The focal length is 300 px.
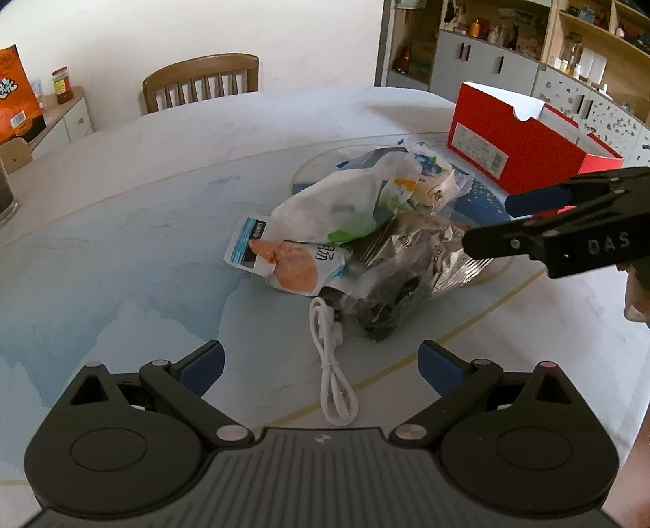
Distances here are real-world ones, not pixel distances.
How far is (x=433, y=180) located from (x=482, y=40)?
241.3cm

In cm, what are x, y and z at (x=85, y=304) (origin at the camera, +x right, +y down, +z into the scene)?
(-18.8, 2.7, 18.4)

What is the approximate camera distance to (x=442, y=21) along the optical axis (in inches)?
70.70

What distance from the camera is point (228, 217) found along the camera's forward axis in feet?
0.854

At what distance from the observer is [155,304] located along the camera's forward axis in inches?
7.56

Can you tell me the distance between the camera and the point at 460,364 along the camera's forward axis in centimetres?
9.8

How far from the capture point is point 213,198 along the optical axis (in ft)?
0.918

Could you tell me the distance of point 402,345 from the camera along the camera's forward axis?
0.184 meters

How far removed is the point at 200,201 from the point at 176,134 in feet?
0.687

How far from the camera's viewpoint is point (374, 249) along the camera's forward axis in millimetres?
200

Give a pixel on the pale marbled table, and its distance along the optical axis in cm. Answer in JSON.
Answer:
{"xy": [122, 243], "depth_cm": 23.1}

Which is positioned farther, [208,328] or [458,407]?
[208,328]

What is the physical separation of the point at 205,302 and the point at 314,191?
105 millimetres

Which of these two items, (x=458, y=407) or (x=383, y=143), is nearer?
(x=458, y=407)

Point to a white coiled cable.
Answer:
[331, 366]

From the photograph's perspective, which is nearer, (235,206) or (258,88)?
(235,206)

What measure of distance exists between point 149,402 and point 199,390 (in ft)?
0.085

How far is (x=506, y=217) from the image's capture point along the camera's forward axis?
0.295 meters

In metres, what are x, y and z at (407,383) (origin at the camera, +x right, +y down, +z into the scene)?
(0.050, 0.067, 0.166)
